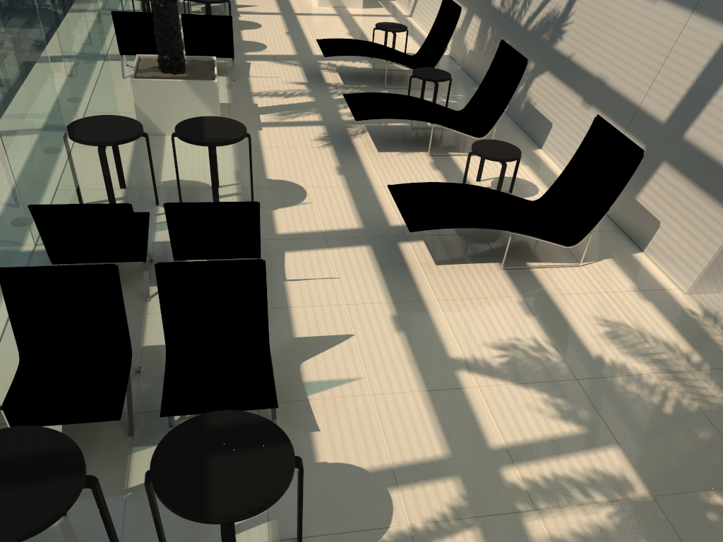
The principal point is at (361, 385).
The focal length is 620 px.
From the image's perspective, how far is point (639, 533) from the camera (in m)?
3.77

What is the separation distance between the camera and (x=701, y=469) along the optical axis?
4.20m

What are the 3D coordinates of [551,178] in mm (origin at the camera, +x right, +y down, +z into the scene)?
(2351, -2553, 7604)

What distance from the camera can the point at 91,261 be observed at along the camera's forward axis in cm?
492

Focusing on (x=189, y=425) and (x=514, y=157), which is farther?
(x=514, y=157)

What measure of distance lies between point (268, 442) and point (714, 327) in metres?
4.42

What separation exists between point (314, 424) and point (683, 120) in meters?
4.88

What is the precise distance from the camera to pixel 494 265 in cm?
597

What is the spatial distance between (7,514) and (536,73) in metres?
8.68

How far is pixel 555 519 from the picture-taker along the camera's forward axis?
3798 mm

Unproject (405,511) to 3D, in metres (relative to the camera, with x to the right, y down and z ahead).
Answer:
(0.27, 0.77, 3.75)

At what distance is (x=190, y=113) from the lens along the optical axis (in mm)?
7561

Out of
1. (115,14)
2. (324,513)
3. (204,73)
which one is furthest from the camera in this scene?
(115,14)

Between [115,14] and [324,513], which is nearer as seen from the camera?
[324,513]

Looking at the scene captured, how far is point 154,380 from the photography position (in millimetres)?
4431

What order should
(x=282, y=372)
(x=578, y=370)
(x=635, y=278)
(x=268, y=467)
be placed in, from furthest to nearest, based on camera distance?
(x=635, y=278) > (x=578, y=370) > (x=282, y=372) > (x=268, y=467)

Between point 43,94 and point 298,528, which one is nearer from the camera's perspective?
point 298,528

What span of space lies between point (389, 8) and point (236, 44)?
4.88 metres

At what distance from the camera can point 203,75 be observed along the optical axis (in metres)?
7.57

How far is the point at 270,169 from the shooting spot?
7.19 meters

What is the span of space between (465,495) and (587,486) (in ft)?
2.70

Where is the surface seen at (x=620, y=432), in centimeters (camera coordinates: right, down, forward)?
(185, 33, 441)

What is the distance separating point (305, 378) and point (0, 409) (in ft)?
6.55
